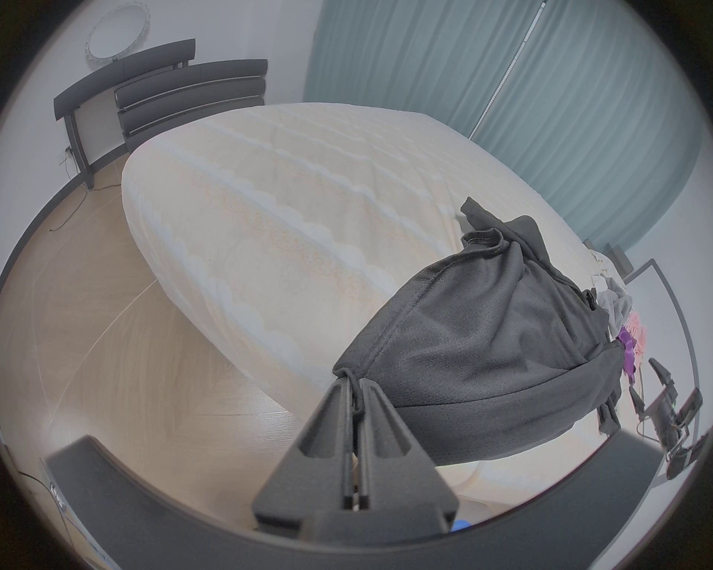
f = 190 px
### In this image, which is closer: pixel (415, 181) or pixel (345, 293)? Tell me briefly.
Pixel (345, 293), I think.

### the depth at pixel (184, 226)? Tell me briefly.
Estimated at 11.7 centimetres.

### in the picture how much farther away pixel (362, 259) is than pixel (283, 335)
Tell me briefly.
Pixel (362, 259) is farther by 3.2 centimetres.

